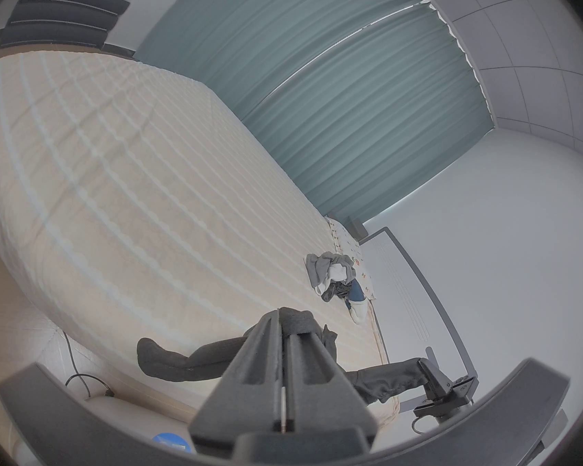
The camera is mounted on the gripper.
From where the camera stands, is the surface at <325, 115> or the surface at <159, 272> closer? surface at <159, 272>
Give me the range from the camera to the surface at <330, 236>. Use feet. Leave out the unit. 4.6
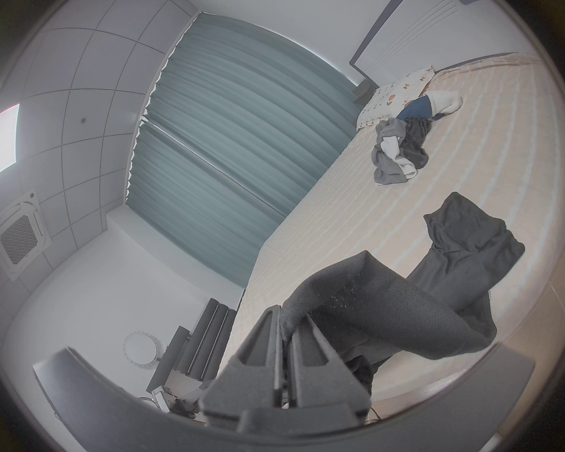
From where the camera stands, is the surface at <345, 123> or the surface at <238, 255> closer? surface at <345, 123>
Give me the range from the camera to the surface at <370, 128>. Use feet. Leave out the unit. 3.1
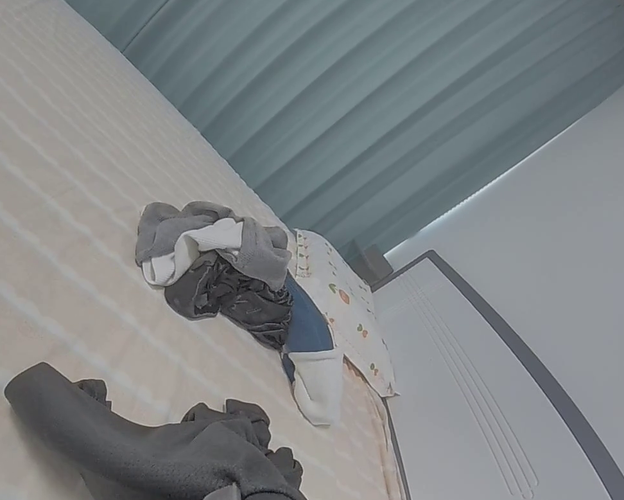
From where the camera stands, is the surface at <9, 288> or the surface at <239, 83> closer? surface at <9, 288>
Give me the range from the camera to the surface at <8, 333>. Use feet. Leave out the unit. 0.6
